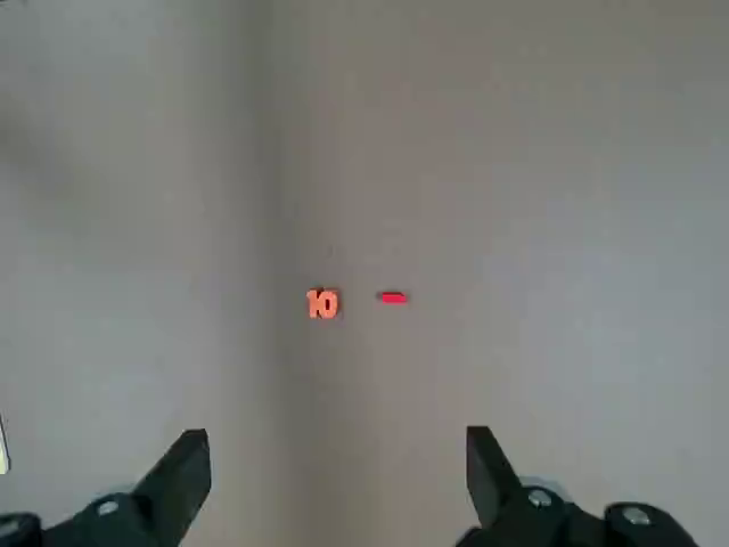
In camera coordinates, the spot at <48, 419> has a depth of 0.639 m.
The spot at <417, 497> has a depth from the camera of 0.631 m.
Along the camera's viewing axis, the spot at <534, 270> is 0.587 m out.
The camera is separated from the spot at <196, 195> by 0.596 m.
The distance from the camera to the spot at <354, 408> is 0.620 m.
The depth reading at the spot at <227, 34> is 0.568 m.
